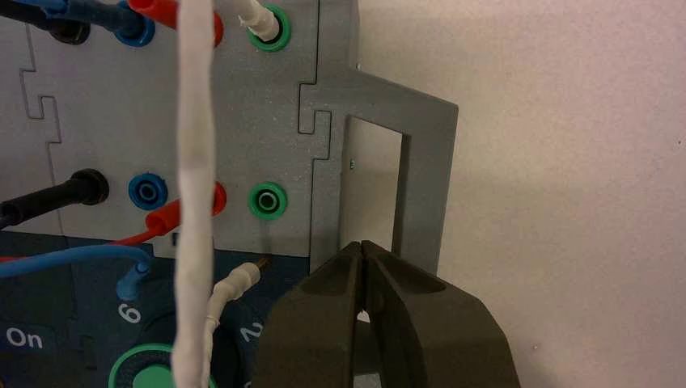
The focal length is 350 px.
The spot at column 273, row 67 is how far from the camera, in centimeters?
Around 11.0 cm.
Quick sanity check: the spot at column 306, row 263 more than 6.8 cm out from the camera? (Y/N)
Y.
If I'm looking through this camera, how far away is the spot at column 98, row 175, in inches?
Around 4.8 in.
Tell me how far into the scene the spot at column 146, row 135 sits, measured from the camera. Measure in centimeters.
Around 11.9 cm.
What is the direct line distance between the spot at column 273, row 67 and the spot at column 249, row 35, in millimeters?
Around 12 mm.
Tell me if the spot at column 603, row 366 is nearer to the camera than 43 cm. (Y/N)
Y.
